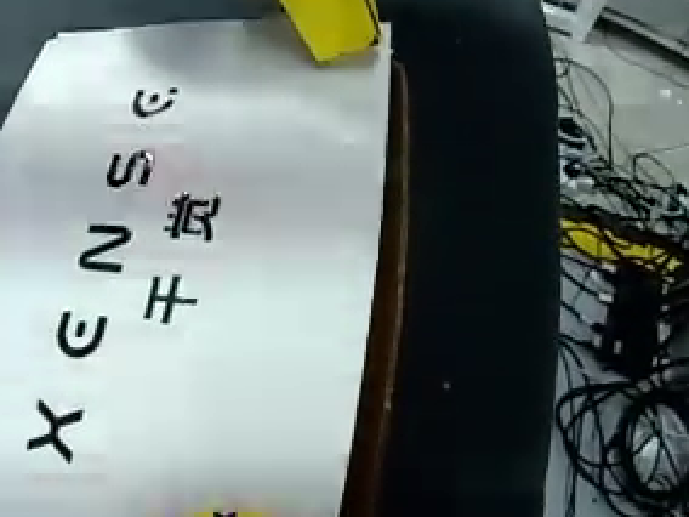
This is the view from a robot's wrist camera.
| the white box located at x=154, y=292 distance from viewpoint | 12 cm |
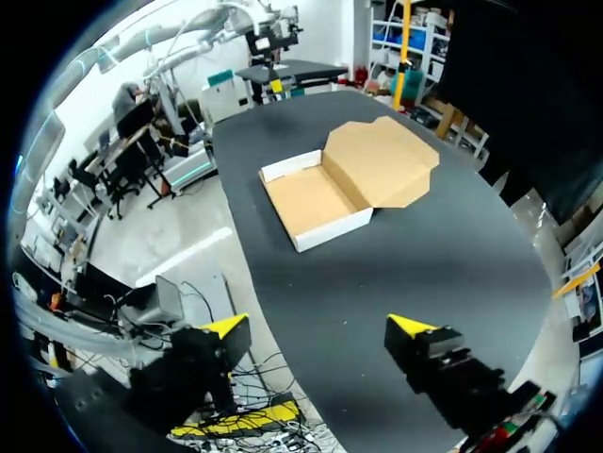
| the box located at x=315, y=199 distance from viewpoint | 39 cm |
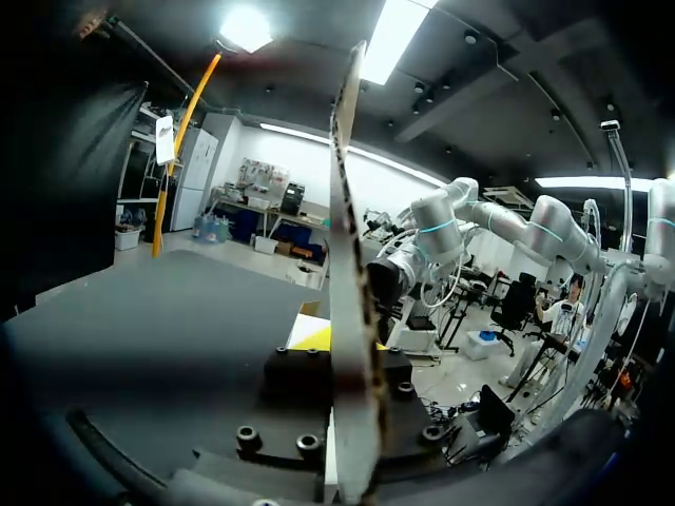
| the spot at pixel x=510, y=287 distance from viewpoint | 259 cm |
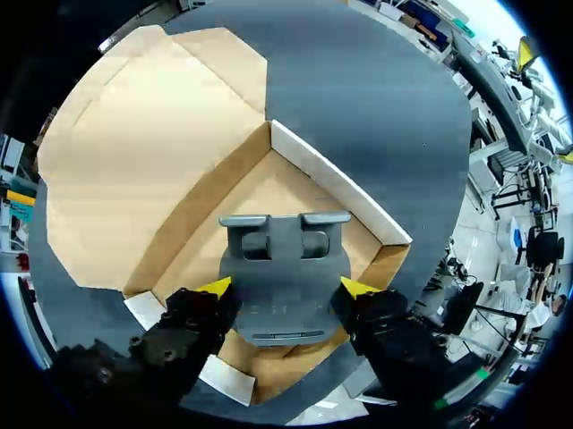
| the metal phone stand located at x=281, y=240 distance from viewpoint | 9 cm |
